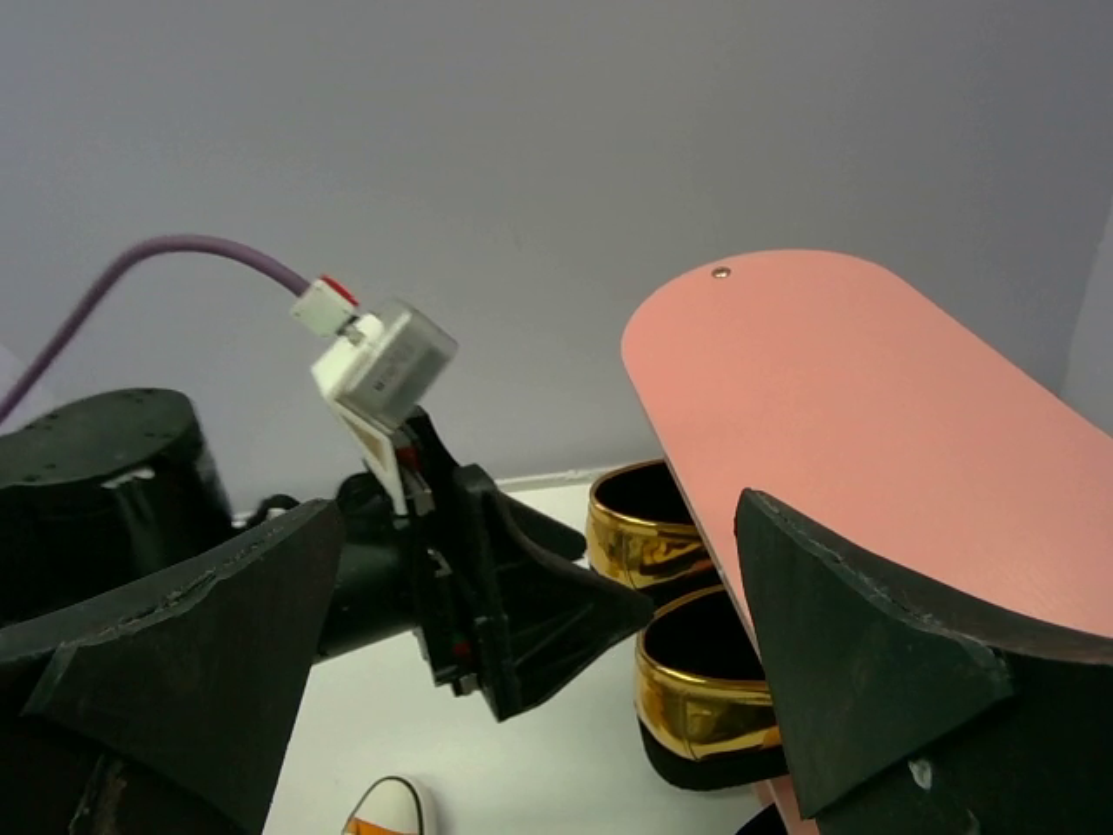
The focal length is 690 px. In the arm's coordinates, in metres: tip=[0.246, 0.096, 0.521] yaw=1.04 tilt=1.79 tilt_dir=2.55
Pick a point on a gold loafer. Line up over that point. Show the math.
Gold loafer: pixel (705, 703)
Where the gripper would land: (660, 799)
Offset right in the picture ≈ 0.015 m
Offset up in the picture ≈ 0.079 m
Picture right, in the arm's axes = (cos(yaw), sin(yaw)) = (cos(1.04), sin(1.04)) = (0.506, 0.862)
Picture up, in the arm's axes = (-sin(yaw), cos(yaw)) = (-0.862, 0.506)
Move = offset right × picture right + offset up × picture up = 0.015 × (0.506, 0.862) + 0.079 × (-0.862, 0.506) = (-0.061, 0.053) m
Target = tip + move = (0.246, 0.096) + (-0.061, 0.053) = (0.185, 0.149) m
Distance to move = √((-0.061)² + 0.053²) = 0.081 m
Lined up to begin with (within 0.02 m)? 0.081 ≥ 0.02, so no
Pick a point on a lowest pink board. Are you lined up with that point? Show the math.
Lowest pink board: pixel (802, 378)
Where the gripper would land: (660, 799)
Offset right in the picture ≈ 0.102 m
Offset up in the picture ≈ 0.196 m
Picture right, in the arm's axes = (cos(yaw), sin(yaw)) = (cos(1.04), sin(1.04)) = (0.506, 0.862)
Picture up, in the arm's axes = (-sin(yaw), cos(yaw)) = (-0.862, 0.506)
Move = offset right × picture right + offset up × picture up = 0.102 × (0.506, 0.862) + 0.196 × (-0.862, 0.506) = (-0.117, 0.187) m
Target = tip + move = (0.246, 0.096) + (-0.117, 0.187) = (0.129, 0.283) m
Distance to move = √((-0.117)² + 0.187²) = 0.221 m
Lined up (within 0.02 m)? 0.221 ≥ 0.02, so no
